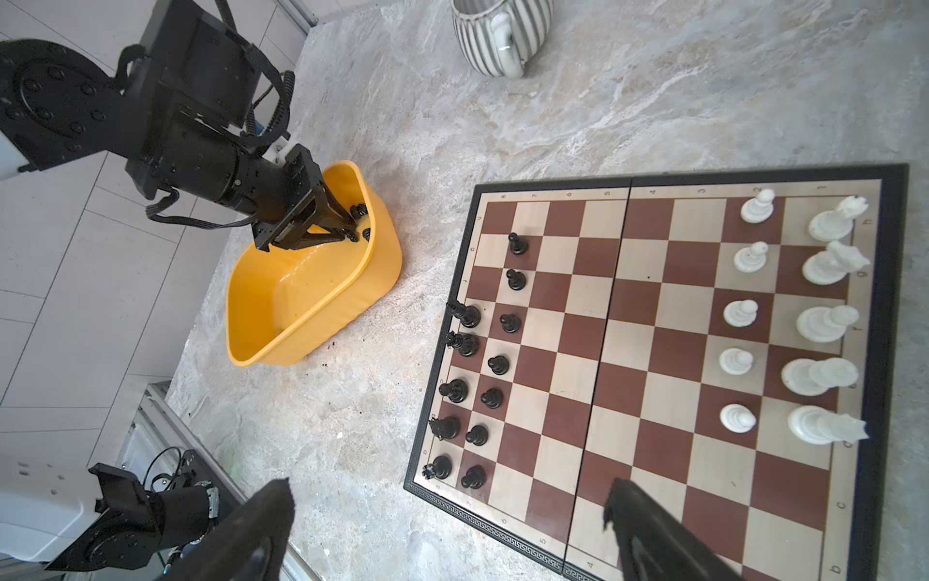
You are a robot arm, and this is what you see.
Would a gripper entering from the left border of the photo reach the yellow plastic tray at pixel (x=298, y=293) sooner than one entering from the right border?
yes

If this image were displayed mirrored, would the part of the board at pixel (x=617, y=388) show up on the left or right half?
left

